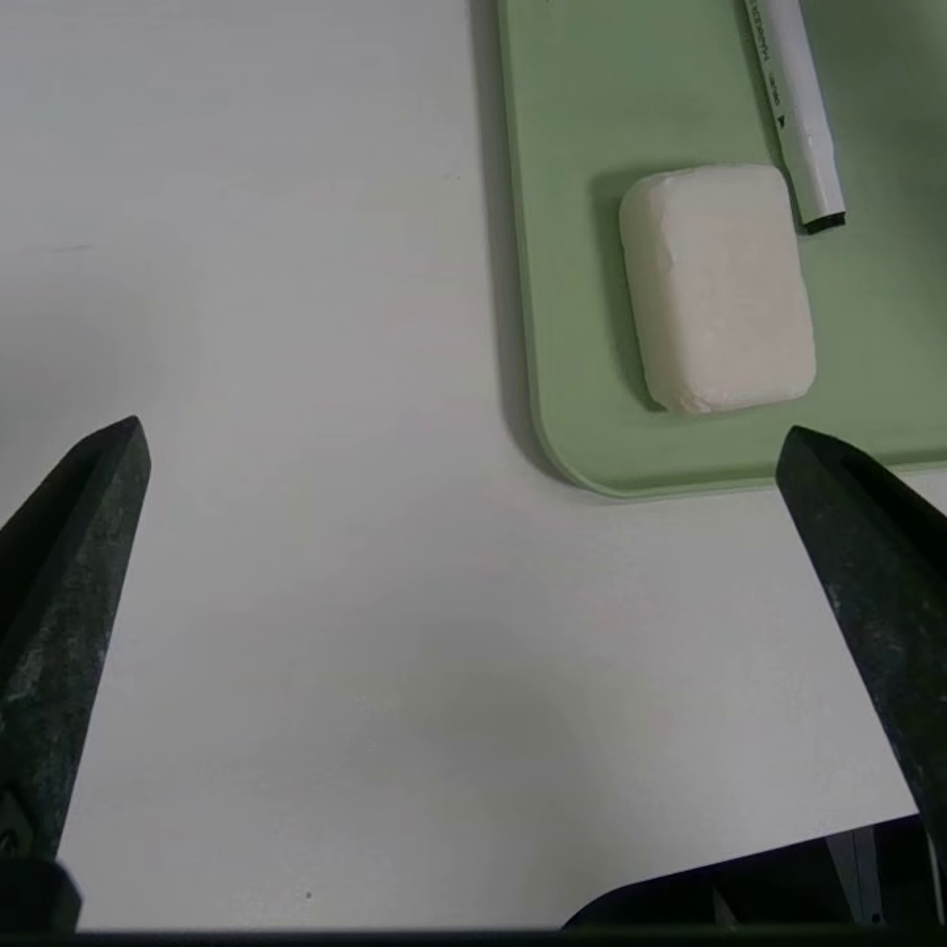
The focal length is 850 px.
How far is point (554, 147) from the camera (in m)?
0.307
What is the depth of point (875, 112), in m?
0.348
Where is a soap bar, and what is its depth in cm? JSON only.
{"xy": [721, 311], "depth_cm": 29.2}
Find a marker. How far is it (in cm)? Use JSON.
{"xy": [792, 61], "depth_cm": 32.1}
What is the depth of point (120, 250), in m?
0.267
